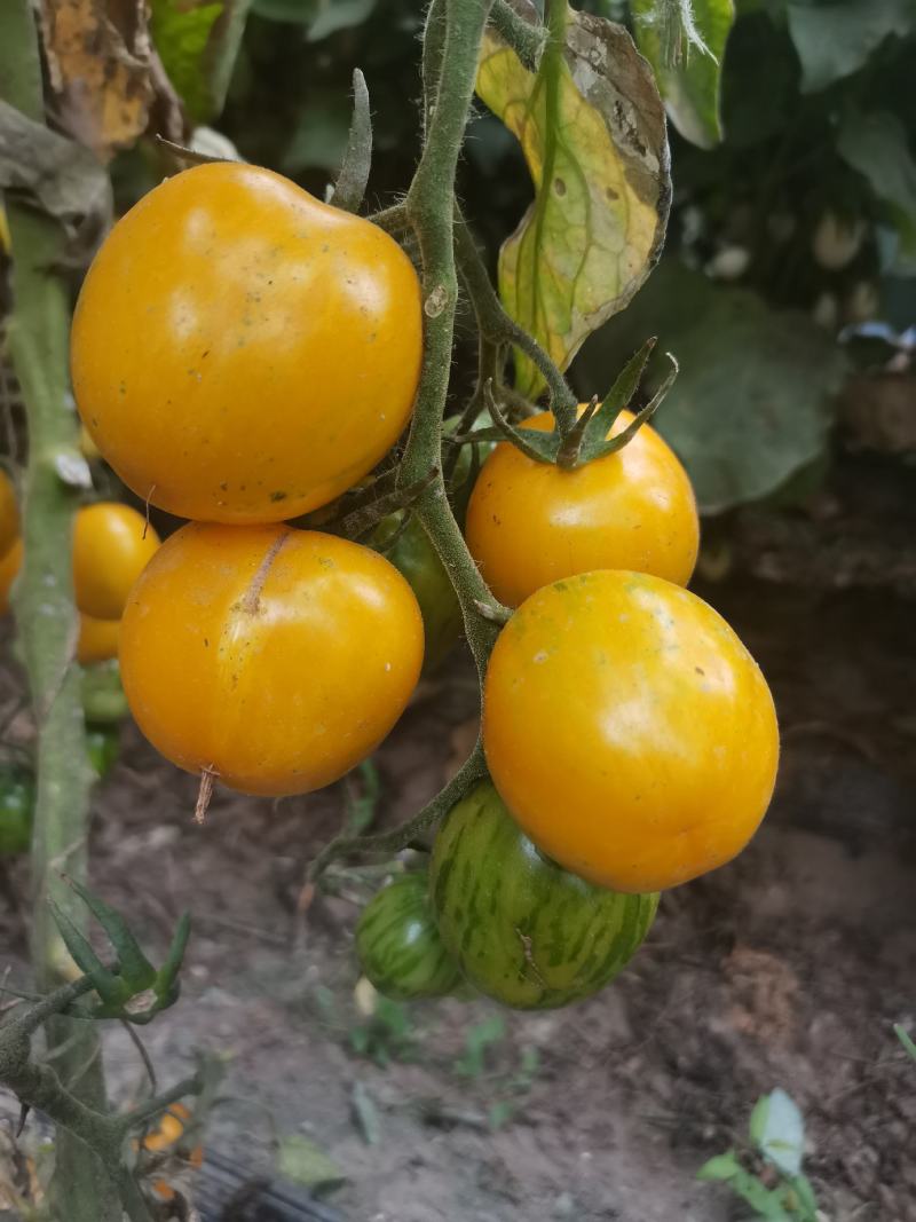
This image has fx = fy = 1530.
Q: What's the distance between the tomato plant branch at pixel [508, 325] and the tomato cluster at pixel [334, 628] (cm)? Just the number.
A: 7.4
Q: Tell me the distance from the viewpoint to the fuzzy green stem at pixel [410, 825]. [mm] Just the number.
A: 322
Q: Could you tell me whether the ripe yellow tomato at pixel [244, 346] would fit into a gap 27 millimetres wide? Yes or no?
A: no
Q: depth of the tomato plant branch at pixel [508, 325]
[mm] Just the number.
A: 296
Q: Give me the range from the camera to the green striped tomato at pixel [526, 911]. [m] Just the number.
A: 0.293
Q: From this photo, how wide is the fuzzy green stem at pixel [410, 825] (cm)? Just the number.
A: 0.4
